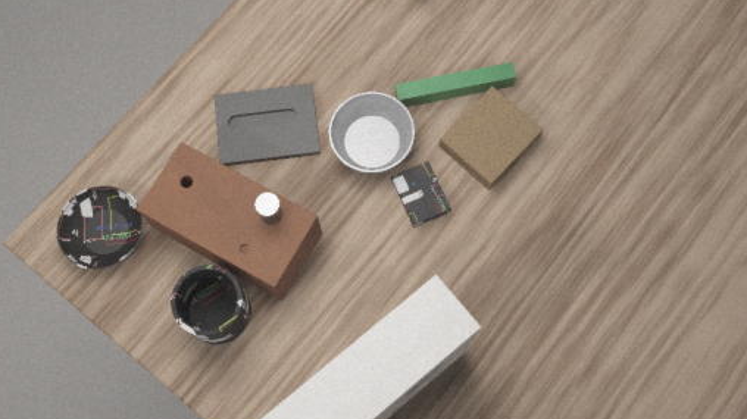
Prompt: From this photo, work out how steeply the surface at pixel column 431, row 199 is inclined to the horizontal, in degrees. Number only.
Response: 0

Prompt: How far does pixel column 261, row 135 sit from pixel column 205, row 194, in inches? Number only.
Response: 4.3

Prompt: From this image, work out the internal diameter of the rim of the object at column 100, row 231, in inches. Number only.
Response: 3.2

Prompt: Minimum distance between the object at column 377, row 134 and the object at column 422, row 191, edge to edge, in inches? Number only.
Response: 0.3

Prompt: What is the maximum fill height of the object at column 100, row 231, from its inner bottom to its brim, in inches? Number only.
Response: 0.8

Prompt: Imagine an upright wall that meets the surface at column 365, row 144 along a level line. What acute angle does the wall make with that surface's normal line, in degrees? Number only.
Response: 0

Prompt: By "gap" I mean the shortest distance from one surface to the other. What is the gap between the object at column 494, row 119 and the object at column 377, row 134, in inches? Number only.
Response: 1.1

